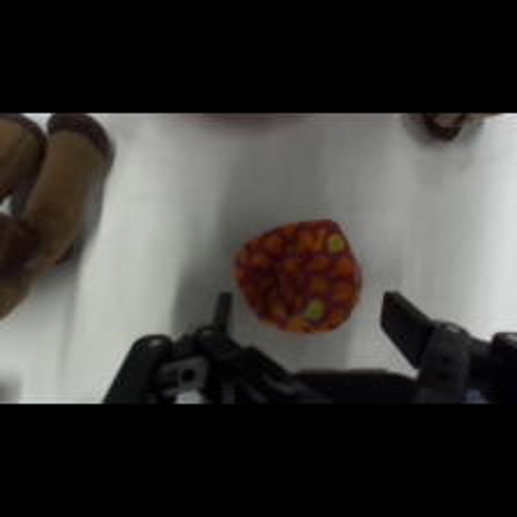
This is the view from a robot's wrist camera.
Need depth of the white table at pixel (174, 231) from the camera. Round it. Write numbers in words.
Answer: nineteen centimetres
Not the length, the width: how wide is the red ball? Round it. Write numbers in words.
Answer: six centimetres
